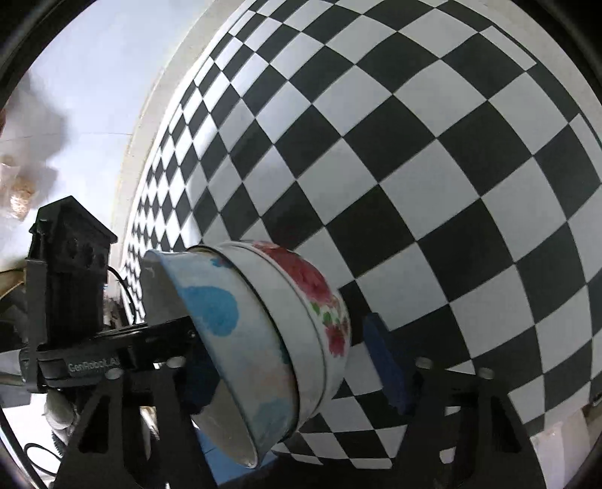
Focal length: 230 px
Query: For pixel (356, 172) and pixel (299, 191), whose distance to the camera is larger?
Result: Pixel (299, 191), by depth.
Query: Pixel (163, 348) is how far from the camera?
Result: It's roughly 9.1cm from the lens.
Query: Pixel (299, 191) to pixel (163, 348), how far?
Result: About 12.4cm, straight-line.
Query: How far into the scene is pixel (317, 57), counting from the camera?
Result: About 12.6cm from the camera.
